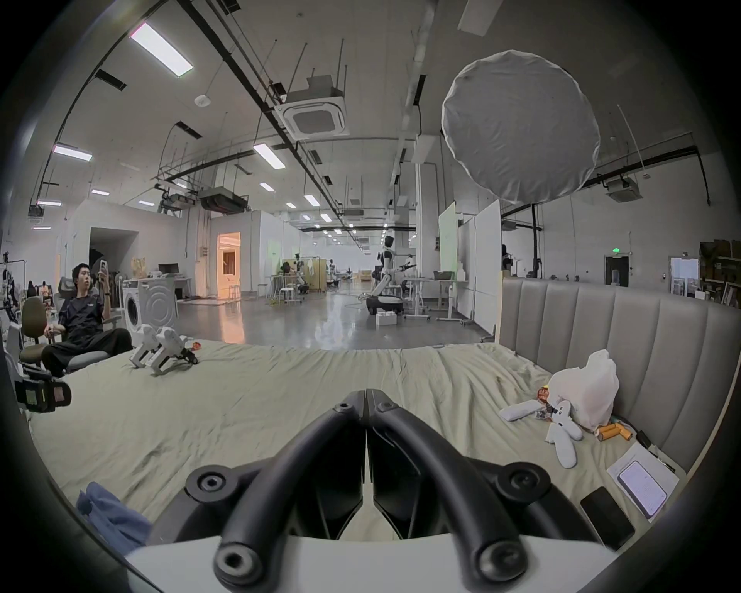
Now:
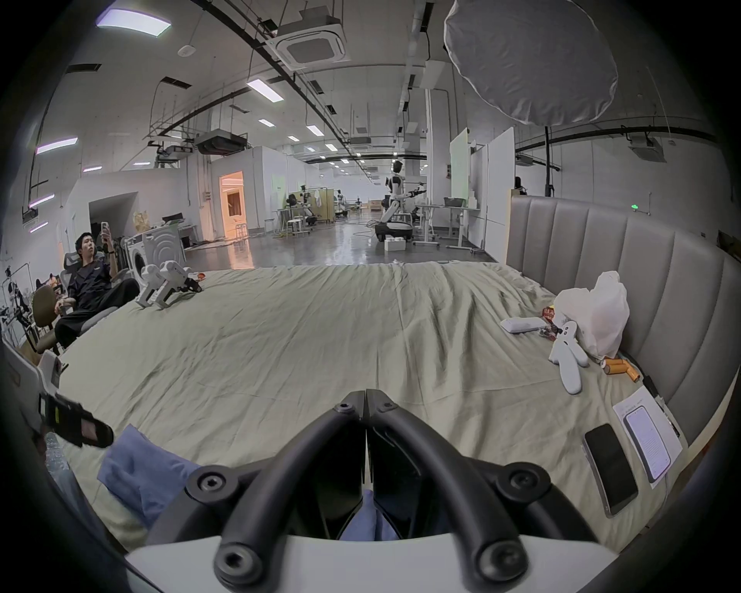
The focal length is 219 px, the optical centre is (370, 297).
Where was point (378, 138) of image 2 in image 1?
[370, 210]
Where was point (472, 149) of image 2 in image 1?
[460, 222]
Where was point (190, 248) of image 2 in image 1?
[182, 300]
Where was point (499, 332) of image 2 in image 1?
[499, 422]
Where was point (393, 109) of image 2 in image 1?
[385, 182]
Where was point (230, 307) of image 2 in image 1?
[231, 390]
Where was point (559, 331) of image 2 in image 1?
[554, 411]
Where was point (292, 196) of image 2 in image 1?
[286, 263]
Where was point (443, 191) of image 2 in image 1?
[432, 263]
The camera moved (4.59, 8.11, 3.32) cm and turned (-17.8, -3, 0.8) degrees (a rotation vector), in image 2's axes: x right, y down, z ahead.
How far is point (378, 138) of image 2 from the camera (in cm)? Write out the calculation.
In image 1: (370, 210)
Lens distortion: too large to triangulate
Depth: about 598.5 cm
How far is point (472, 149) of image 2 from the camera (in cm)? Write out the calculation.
In image 1: (460, 222)
Lens distortion: too large to triangulate
Depth: about 310.8 cm
